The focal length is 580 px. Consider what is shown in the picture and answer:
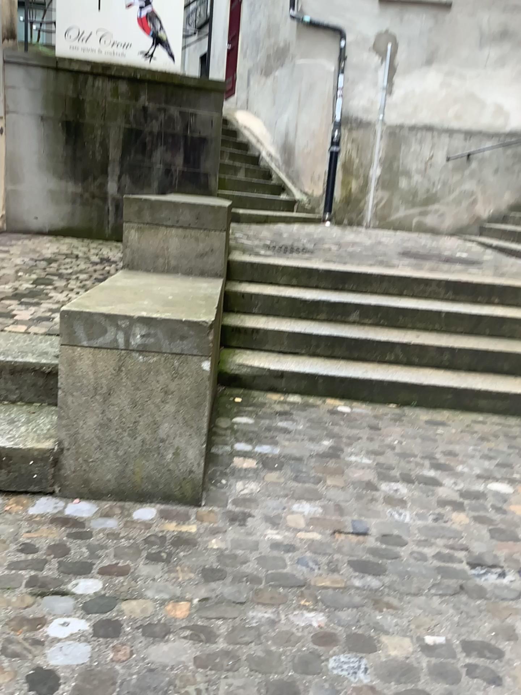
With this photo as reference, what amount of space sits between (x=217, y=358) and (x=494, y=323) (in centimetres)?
176

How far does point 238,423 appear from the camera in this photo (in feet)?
8.82

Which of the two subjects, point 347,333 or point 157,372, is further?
point 347,333

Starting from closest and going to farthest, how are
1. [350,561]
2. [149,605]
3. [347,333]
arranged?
[149,605] → [350,561] → [347,333]

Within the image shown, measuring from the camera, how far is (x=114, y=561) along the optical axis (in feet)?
5.43

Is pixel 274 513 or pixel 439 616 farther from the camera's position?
pixel 274 513

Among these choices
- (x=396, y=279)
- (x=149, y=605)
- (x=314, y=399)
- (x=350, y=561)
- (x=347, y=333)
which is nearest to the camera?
(x=149, y=605)

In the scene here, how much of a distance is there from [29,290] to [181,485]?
5.82 feet

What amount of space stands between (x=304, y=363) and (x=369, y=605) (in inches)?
71.8

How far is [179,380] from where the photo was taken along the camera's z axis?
1.91 metres

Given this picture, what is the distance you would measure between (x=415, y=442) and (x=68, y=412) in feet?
5.06

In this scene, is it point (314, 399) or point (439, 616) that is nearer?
point (439, 616)

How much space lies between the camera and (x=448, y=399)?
3.17m

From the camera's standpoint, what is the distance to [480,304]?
381 cm

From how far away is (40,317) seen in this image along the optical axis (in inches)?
109

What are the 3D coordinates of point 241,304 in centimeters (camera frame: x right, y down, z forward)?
(-11, -23, 366)

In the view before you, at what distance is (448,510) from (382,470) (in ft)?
1.09

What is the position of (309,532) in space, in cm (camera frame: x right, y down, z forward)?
(16, 63, 189)

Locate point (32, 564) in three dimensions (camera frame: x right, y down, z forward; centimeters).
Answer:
(-64, 63, 162)

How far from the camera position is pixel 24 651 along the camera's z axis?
1.33 meters

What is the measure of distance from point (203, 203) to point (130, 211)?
356 mm

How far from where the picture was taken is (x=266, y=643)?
4.62 feet

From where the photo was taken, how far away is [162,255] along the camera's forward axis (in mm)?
2758
